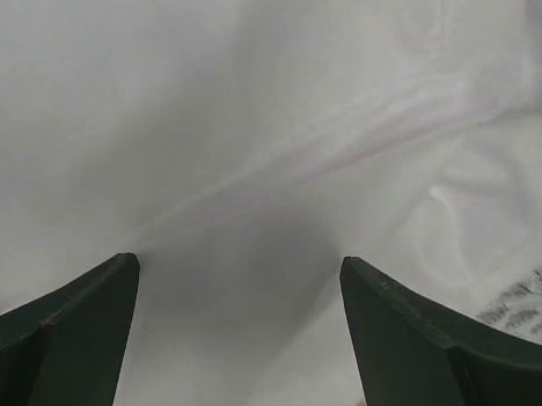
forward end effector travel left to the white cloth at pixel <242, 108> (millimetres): 47
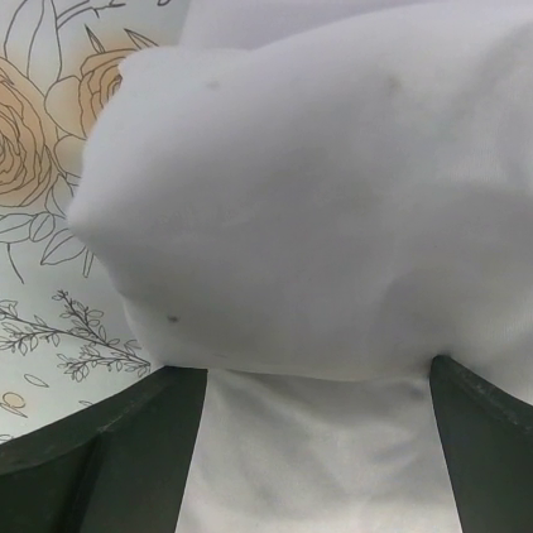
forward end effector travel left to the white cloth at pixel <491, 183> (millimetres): 24
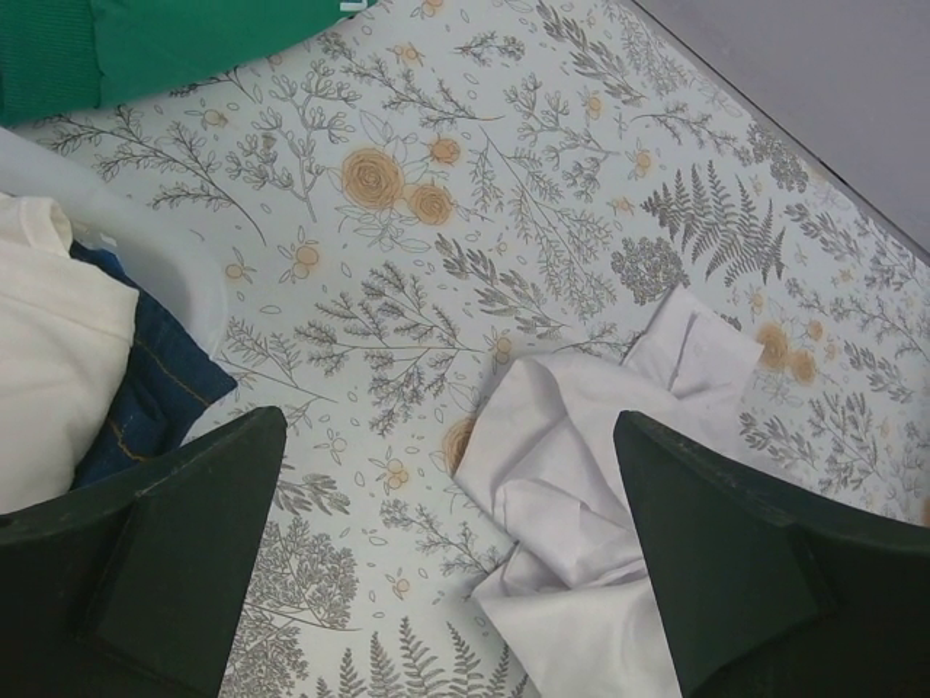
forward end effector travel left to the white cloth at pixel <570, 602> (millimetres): 20
